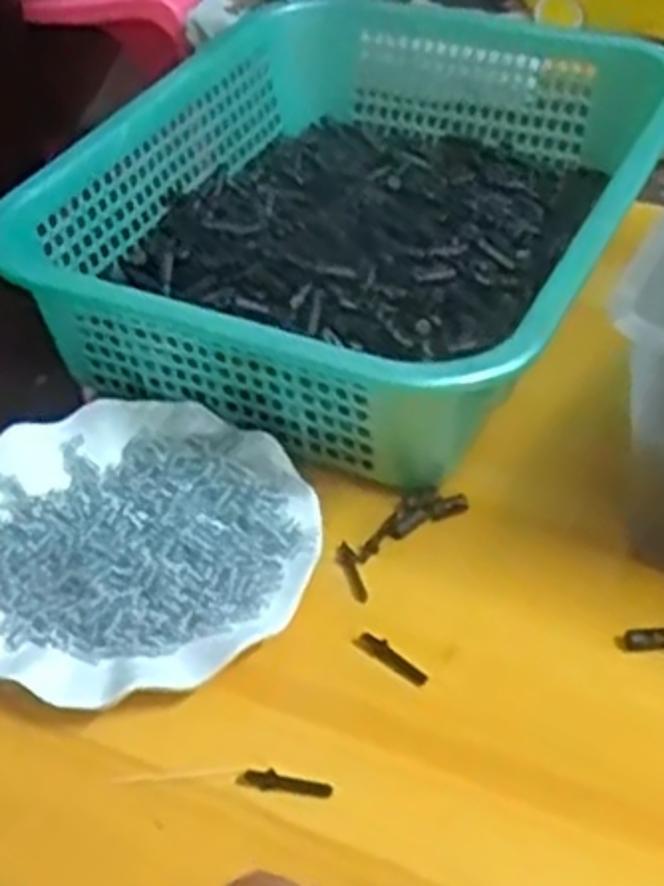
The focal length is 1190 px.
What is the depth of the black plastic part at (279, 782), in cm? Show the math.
Edges: (237, 776), (333, 789)
Actual size ≈ 3.9 cm
Size in the image = √((333 − 237)² + (789 − 776)²) = 97 px
Distance = focal length × actual size ÷ size in the image = 1190 × 3.9 ÷ 97 = 47.8 cm
